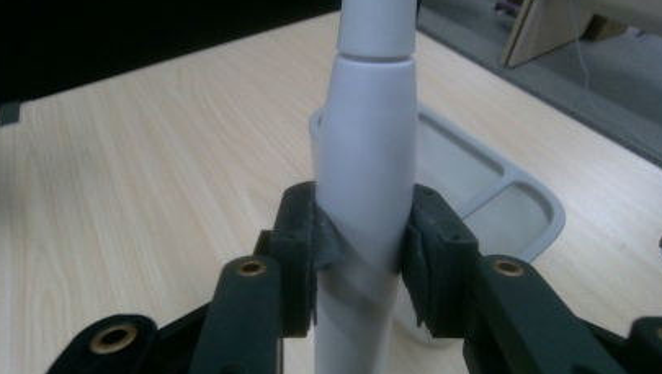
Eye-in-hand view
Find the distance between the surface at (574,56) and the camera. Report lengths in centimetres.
195.6 cm
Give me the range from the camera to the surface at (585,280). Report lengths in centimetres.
28.3 cm
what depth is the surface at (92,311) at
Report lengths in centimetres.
26.1 cm
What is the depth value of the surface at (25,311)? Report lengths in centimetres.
26.0 cm
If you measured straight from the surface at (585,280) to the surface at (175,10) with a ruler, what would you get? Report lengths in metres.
0.593 m
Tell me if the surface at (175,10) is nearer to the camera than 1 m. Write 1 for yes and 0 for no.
1
